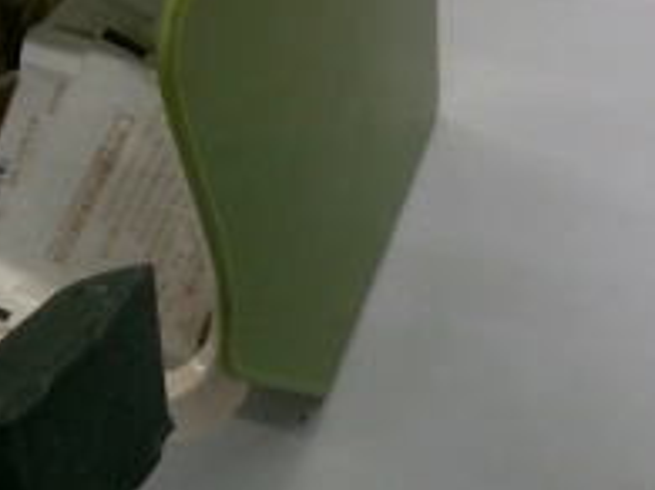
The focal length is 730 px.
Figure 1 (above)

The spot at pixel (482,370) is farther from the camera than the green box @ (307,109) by 0.051 m.
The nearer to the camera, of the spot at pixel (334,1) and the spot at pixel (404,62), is the spot at pixel (334,1).
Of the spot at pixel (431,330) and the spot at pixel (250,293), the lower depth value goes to the spot at pixel (250,293).
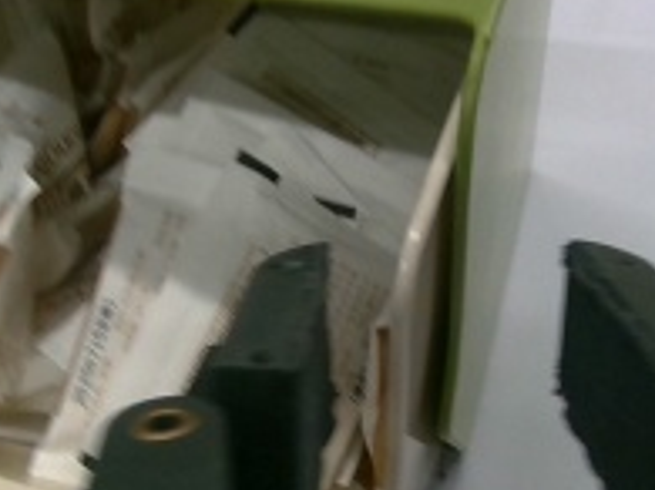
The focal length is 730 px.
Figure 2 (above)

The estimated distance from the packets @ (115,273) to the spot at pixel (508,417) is 0.112 m.
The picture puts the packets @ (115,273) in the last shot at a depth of 0.157 m.
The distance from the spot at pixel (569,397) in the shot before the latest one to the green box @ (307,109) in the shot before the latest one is 0.105 m.
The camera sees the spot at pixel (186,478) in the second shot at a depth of 0.063 m.
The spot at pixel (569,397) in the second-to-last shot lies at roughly 0.189 m from the camera.
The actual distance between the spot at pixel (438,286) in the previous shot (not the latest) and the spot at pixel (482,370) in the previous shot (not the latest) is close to 0.031 m.
